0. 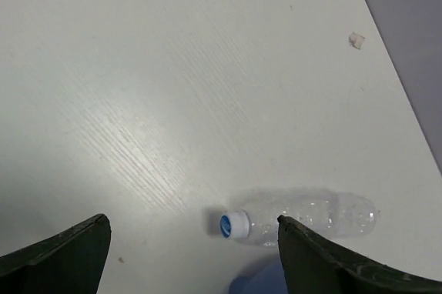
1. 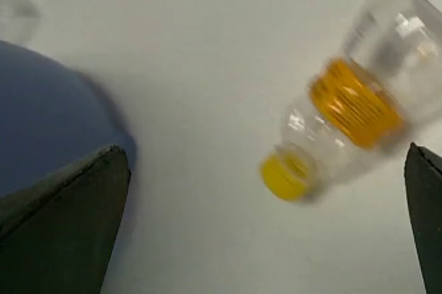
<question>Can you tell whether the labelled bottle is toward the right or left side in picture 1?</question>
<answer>right</answer>
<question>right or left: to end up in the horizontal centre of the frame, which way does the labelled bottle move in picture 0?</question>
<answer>left</answer>
